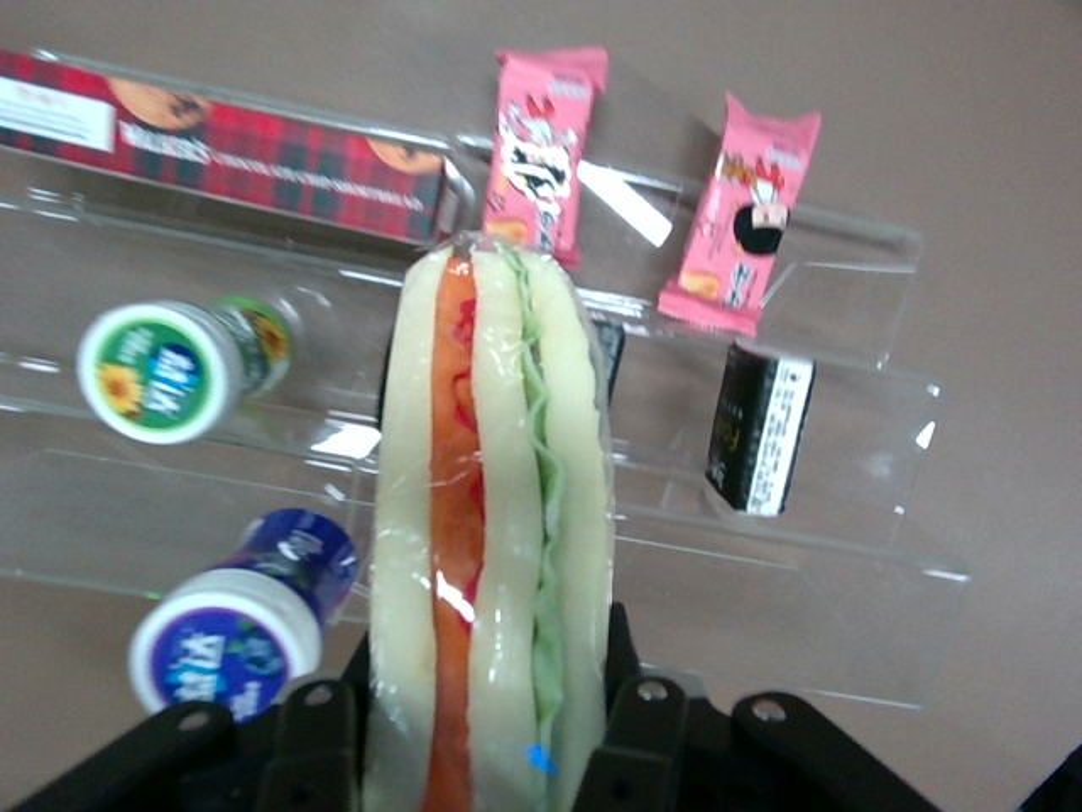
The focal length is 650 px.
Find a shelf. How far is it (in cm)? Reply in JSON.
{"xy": [814, 508], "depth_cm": 45.6}
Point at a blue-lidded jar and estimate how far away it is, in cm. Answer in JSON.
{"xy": [229, 628], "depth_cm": 20.4}
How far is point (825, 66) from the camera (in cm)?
40.0
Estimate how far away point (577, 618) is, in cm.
12.8
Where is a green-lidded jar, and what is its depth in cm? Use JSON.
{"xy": [161, 367], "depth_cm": 24.6}
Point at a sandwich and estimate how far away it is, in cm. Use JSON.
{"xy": [492, 543], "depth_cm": 13.3}
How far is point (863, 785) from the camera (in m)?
0.08
